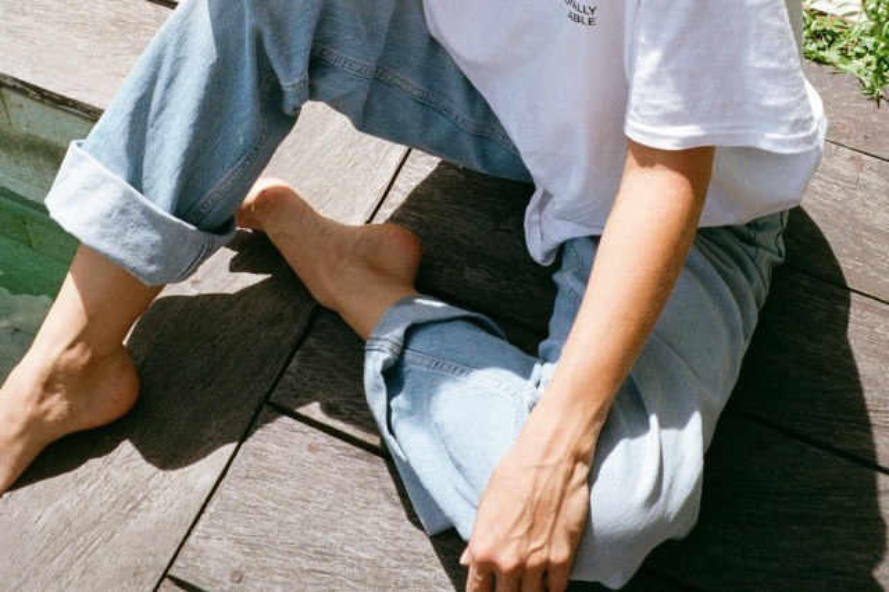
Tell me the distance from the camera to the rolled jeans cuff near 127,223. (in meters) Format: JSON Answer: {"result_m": 1.8}
